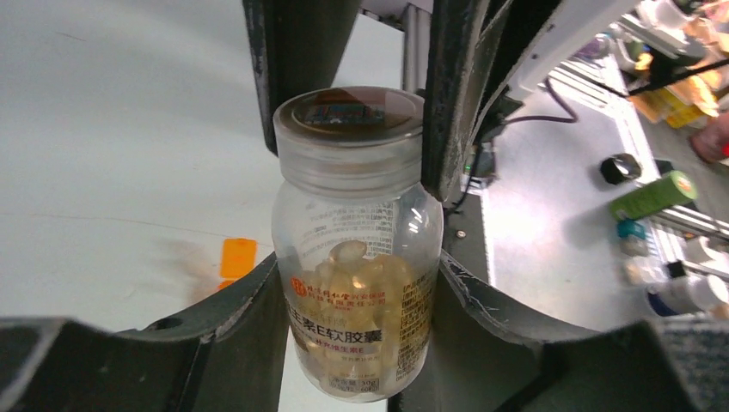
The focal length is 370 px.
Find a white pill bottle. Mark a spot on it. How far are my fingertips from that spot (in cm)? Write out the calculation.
Where the fingertips would meet: at (363, 253), depth ≈ 14.9 cm
White pill bottle: at (358, 215), depth ≈ 9.0 cm
Ahead = object depth - fingertip depth = 9.0 - 14.9 = -5.9 cm
Right of the fingertips ≈ -0.1 cm
Down from the fingertips ≈ -1.7 cm
Total distance = √(ahead² + right² + down²) = √((-5.9)² + (-0.1)² + (-1.7)²) = 6.1 cm
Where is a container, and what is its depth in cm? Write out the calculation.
Position in the image: (669, 192)
Edges: (646, 185), (658, 211)
Size in pixels = √((658 - 646)² + (211 - 185)²) = 29 px
True size ≈ 4.3 cm
Depth = focal length · true size / size in pixels = 370 · 4.3 / 29 = 54.9 cm
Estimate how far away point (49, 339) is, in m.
0.036
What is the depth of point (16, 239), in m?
0.295
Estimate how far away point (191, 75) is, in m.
0.426
